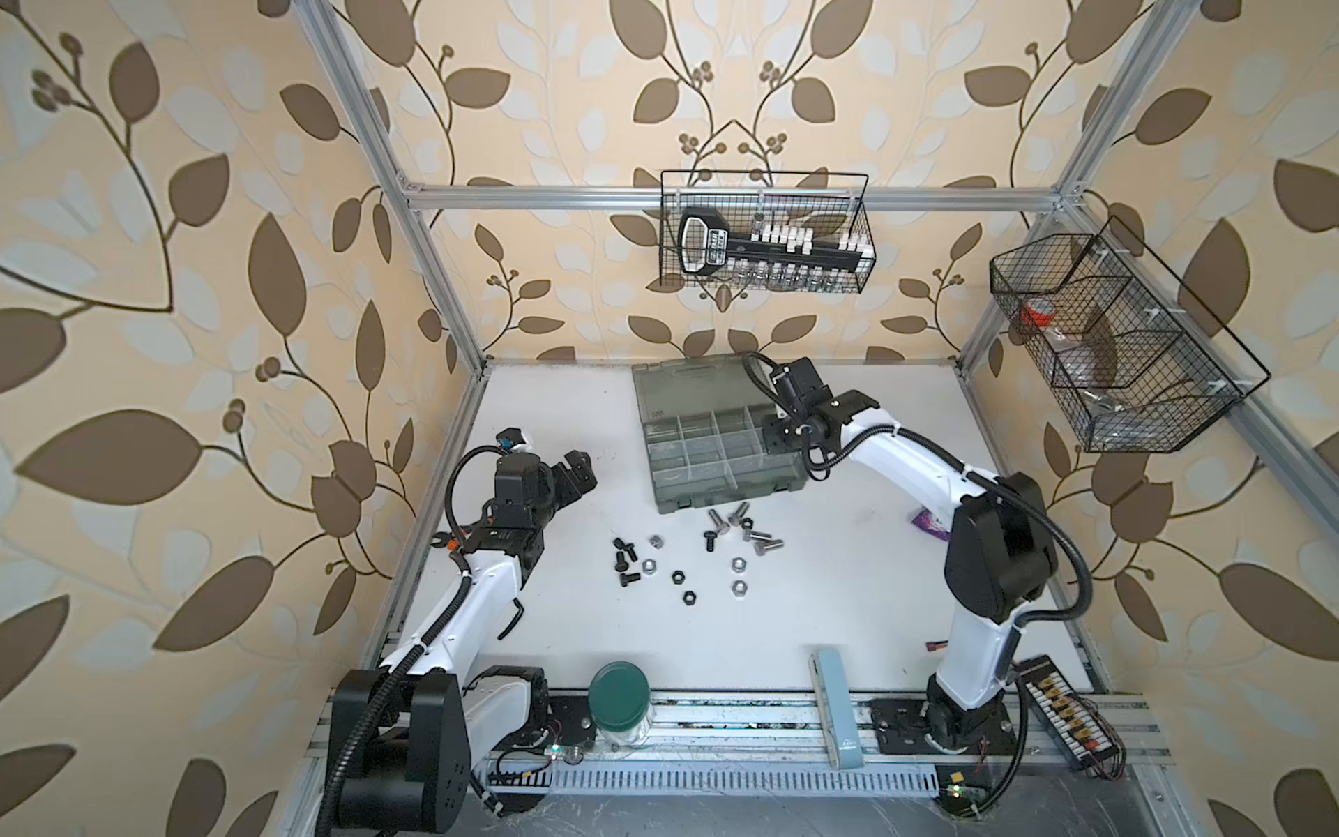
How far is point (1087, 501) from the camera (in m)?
0.89
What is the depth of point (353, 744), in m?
0.38
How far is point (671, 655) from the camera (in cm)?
82.1
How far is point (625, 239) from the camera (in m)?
1.01
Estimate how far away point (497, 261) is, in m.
1.06
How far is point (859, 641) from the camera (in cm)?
84.8
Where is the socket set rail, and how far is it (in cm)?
(764, 257), 85.8 cm
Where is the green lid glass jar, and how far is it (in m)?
(619, 695), 0.686 m
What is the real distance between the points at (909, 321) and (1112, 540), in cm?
56.3
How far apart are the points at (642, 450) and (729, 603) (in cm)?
33.4
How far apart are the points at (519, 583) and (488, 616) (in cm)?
8.0
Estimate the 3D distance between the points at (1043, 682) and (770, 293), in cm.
83.6
